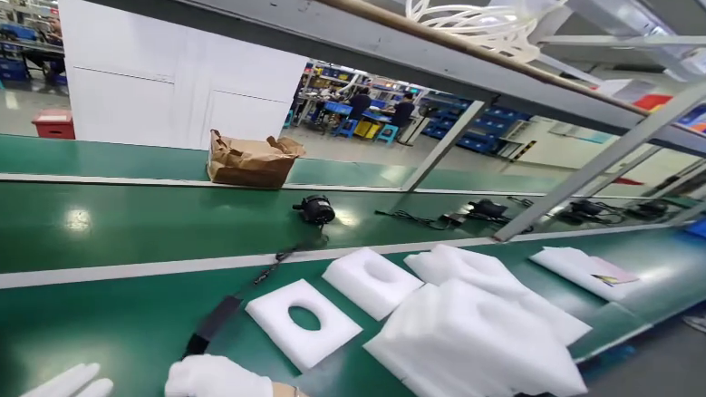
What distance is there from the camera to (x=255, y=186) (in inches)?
37.13

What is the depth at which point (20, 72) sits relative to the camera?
2615 mm

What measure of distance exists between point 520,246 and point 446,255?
633 mm

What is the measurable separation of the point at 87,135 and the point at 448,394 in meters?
2.142

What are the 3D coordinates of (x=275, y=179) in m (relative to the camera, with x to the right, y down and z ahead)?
(-0.266, -0.092, 0.970)

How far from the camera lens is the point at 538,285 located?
3.681 feet

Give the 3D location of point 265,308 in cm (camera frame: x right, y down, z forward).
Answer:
(-14.3, 24.9, 45.0)

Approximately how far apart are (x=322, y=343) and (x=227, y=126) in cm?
181.8

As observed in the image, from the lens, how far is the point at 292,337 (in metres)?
0.427

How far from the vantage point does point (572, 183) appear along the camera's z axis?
4.113 ft

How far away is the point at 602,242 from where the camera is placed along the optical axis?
6.654 feet

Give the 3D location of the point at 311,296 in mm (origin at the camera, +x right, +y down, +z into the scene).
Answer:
(-75, 242, 524)

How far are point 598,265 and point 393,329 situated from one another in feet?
3.901

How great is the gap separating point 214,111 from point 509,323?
1.904 m

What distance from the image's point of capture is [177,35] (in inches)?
52.26

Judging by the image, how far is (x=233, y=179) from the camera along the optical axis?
2.915ft

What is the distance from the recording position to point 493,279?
2.499 ft

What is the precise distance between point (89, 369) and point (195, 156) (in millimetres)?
1203
